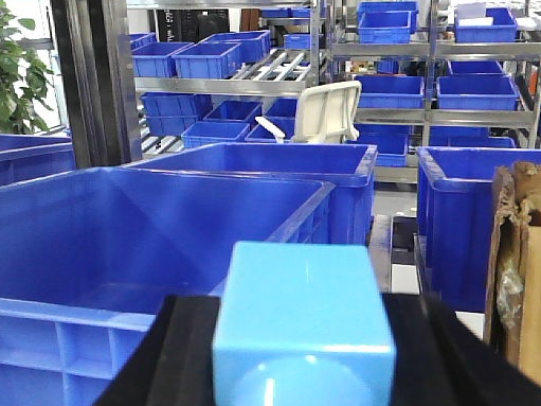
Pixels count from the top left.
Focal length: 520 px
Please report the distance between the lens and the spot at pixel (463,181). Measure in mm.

619 millimetres.

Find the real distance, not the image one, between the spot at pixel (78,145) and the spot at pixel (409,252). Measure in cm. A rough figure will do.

67 centimetres.

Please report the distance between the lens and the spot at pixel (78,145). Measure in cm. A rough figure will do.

93 centimetres.

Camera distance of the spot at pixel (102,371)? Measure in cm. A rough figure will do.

25 centimetres.

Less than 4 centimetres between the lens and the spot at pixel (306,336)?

No.

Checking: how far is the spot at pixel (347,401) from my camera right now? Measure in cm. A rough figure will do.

8 centimetres.

